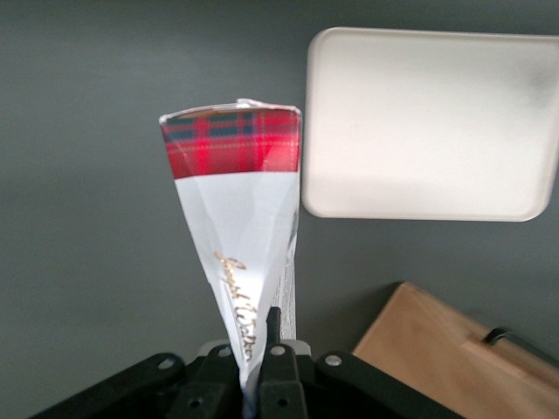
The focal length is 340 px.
Would you say pixel (x=306, y=72) sits under 10 inches away from the camera? Write 1 for yes and 0 for no.
Answer: 0
Would you say pixel (x=354, y=314) sits under 29 inches away from the camera? Write 1 for yes and 0 for no.
Answer: 1
Would you say pixel (x=465, y=171) sits under 40 inches away from the camera? Write 1 for yes and 0 for no.
Answer: 1
Would you say pixel (x=296, y=391) sits under 2 inches away from the camera? Write 1 for yes and 0 for no.
Answer: 0
Would you say pixel (x=67, y=203) sits under 30 inches away from the camera? Write 1 for yes and 0 for no.
Answer: 1
Would you say pixel (x=169, y=314) sits under 10 inches away from the camera? Write 1 for yes and 0 for no.
Answer: 0
